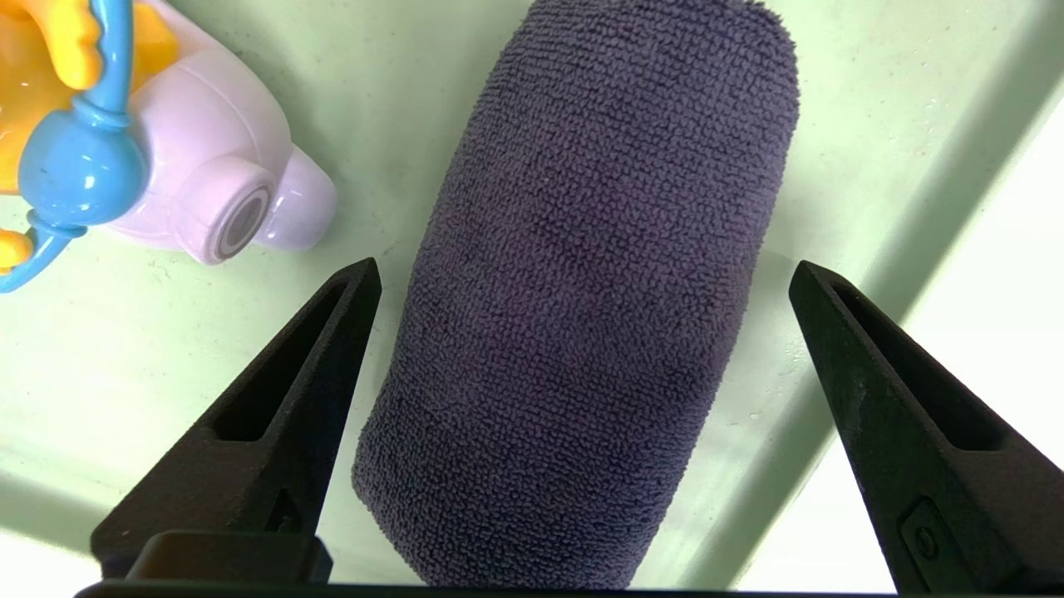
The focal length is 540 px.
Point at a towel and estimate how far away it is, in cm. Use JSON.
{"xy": [582, 275], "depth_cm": 8.8}
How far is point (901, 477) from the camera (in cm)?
7.9
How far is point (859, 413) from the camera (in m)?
0.090
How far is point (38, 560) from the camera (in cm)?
17.4
